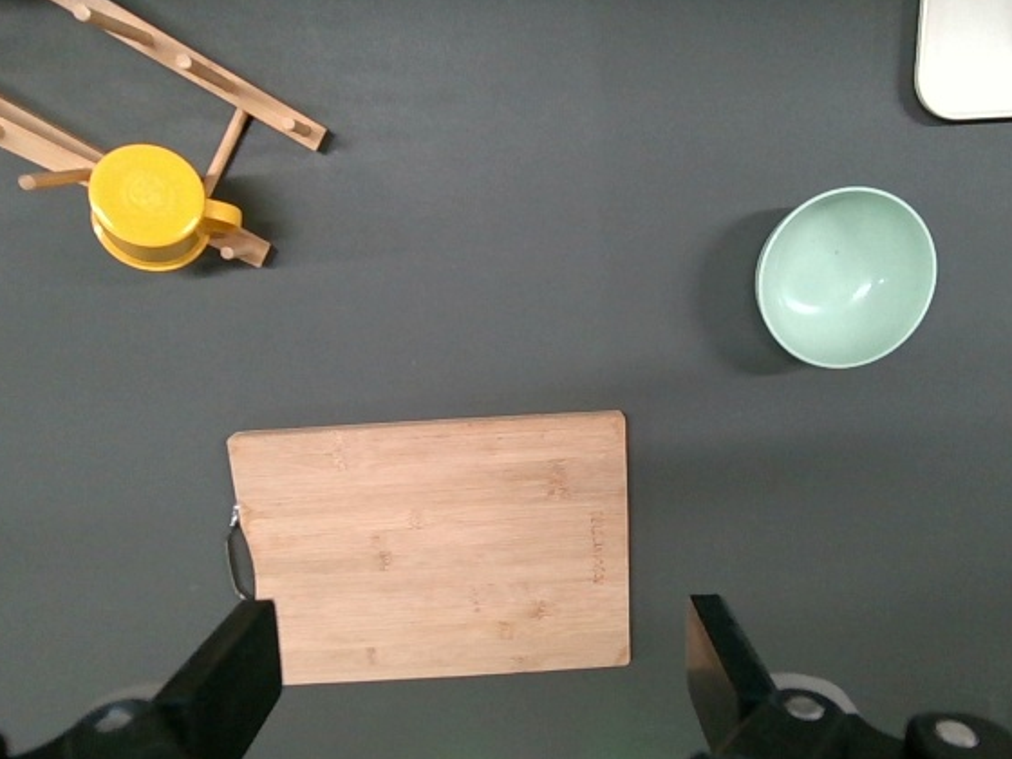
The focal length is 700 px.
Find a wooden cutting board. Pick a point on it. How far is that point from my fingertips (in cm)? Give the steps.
Where the fingertips would meet: pixel (485, 642), depth ≈ 16.4 cm
Wooden cutting board: pixel (458, 546), depth ≈ 60.4 cm
Ahead = object depth - fingertip depth = 60.4 - 16.4 = 44.0 cm
Right of the fingertips ≈ -5.1 cm
Down from the fingertips ≈ 8.3 cm
Distance = √(ahead² + right² + down²) = √(44.0² + (-5.1)² + 8.3²) = 45.1 cm
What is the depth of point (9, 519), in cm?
60.4
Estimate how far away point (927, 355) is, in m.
0.587
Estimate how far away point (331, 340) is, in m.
0.575
